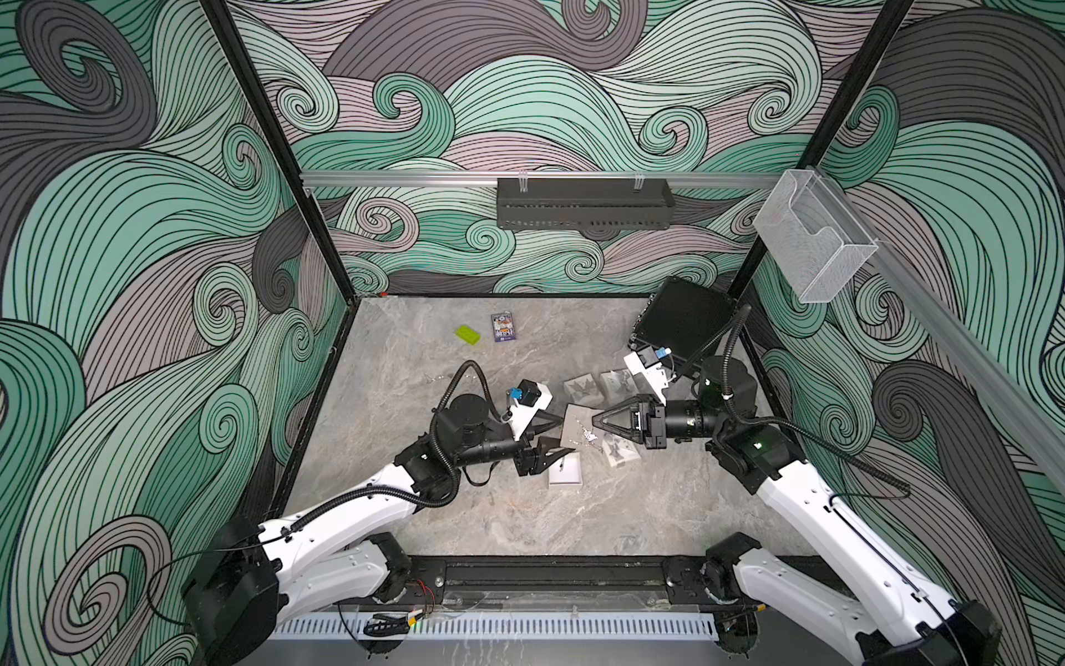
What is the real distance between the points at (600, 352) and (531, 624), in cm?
63.3
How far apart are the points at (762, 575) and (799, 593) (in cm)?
5.6
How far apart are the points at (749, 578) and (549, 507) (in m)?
0.370
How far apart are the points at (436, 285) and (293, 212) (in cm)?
41.6
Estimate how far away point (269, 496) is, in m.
0.893
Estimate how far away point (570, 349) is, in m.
1.109
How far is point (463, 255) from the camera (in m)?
1.176
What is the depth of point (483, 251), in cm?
116.2
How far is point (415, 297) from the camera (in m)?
1.262
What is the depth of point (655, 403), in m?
0.605
